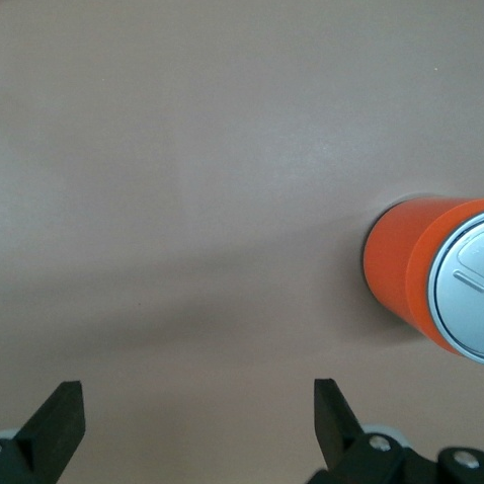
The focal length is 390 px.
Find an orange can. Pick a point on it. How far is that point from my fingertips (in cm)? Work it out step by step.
Where the fingertips would meet: pixel (199, 385), depth ≈ 16.4 cm
Orange can: pixel (456, 265), depth ≈ 39.2 cm
Ahead = object depth - fingertip depth = 39.2 - 16.4 = 22.8 cm
Right of the fingertips ≈ 24.3 cm
Down from the fingertips ≈ -3.6 cm
Distance = √(ahead² + right² + down²) = √(22.8² + 24.3² + (-3.6)²) = 33.5 cm
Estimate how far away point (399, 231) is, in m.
0.484
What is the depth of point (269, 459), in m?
0.648
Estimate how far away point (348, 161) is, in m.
0.580
